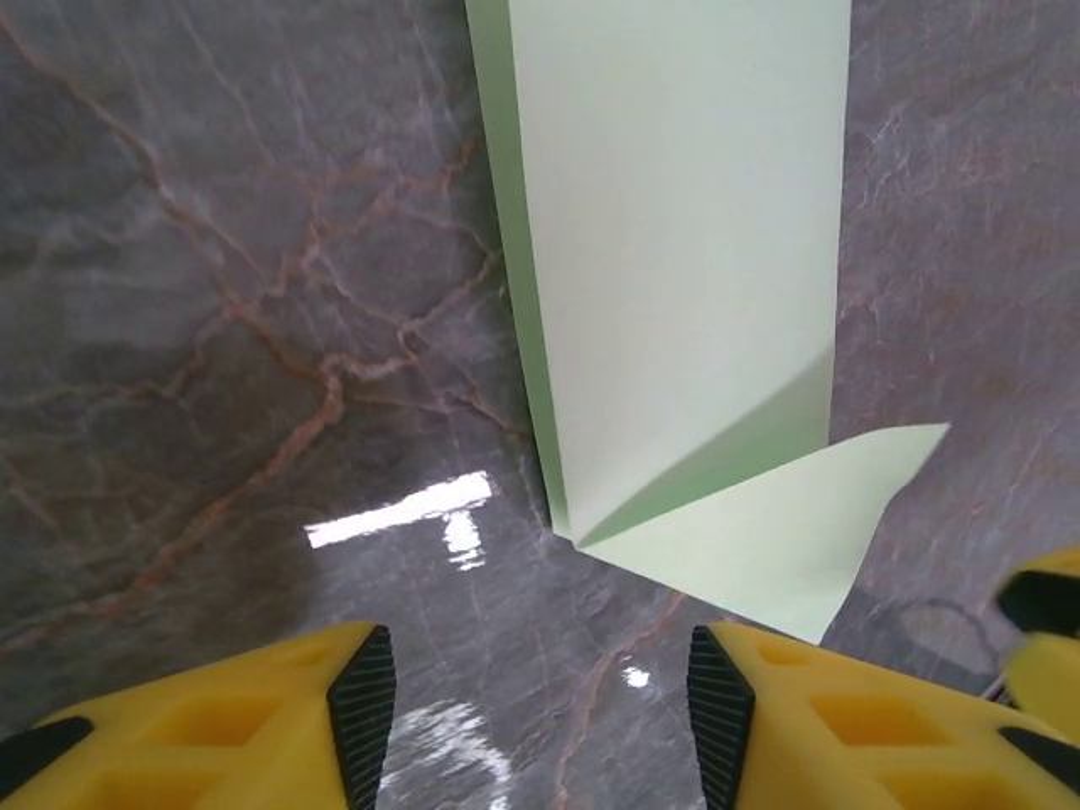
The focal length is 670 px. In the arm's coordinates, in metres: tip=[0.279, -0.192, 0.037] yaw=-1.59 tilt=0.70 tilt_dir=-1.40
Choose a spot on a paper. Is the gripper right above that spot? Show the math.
Paper: at (665, 134)
Where the gripper would land: (442, 573)
Error right in the image ≈ 0.051 m
Error up in the image ≈ 0.070 m
Image right, in the arm's axes = (cos(yaw), sin(yaw)) = (cos(-1.59), sin(-1.59)) = (-0.019, -1.000)
Image up, in the arm's axes = (-sin(yaw), cos(yaw)) = (1.000, -0.019)
Move = error right * image right + error up * image up = 0.051 * (-0.019, -1.000) + 0.070 * (1.000, -0.019) = (0.069, -0.052) m
New position = tip + move = (0.279, -0.192) + (0.069, -0.052) = (0.348, -0.244) m
Distance to move = sqrt(0.069^2 + (-0.052)^2) = 0.086 m
Lined up (within 0.02 m)? 0.086 >= 0.02, so no
